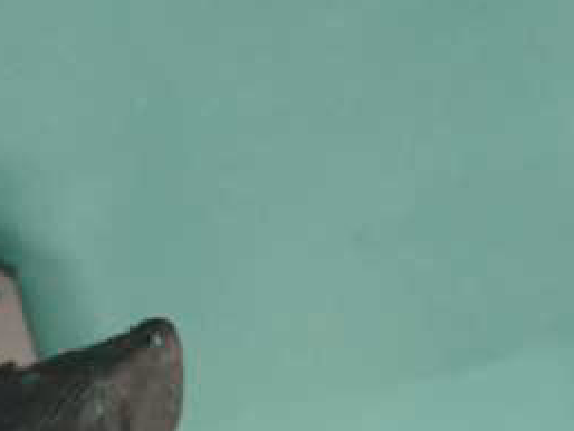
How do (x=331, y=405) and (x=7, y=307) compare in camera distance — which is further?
(x=331, y=405)

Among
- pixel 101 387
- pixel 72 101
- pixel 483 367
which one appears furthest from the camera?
pixel 483 367

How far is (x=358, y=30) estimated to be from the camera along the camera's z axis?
37.6 centimetres

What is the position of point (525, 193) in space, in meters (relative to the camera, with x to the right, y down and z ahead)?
(0.067, -0.006, 0.395)

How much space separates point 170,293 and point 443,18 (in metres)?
0.11

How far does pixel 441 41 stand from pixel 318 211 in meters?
0.06

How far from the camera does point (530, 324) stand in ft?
1.34

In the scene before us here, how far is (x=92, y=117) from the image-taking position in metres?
0.38

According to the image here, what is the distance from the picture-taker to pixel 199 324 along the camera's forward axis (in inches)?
15.80

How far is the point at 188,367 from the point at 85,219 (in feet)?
0.77

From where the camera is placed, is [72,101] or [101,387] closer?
[101,387]

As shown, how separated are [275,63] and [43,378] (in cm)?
24.5

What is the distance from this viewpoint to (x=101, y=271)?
394mm

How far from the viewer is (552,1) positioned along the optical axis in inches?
14.83

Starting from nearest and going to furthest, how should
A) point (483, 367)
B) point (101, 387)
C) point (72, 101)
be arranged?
point (101, 387) → point (72, 101) → point (483, 367)

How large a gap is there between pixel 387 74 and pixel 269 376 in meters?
0.09

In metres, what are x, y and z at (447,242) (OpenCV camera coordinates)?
(0.045, 0.007, 0.398)

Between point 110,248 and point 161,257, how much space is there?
14 millimetres

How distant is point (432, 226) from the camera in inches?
15.61

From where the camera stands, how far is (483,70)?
382mm

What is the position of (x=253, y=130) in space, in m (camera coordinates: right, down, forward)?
(-0.009, -0.023, 0.383)

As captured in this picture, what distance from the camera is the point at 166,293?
1.303 feet

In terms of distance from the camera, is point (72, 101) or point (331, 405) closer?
point (72, 101)
